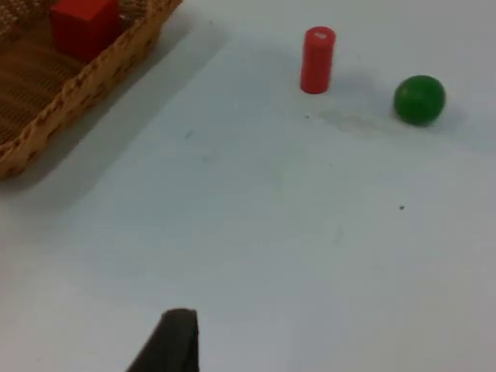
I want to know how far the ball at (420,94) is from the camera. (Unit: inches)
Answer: Approximately 20.5 in.
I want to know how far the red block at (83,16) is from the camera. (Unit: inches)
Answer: Approximately 22.3 in.
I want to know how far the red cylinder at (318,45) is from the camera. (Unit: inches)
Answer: Approximately 21.1 in.
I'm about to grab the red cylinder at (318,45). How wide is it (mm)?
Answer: Just about 27 mm.
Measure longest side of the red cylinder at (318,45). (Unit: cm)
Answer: Best guess, 6.5 cm.
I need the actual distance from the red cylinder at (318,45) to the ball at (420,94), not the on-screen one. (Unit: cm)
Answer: Estimated: 10.0 cm.
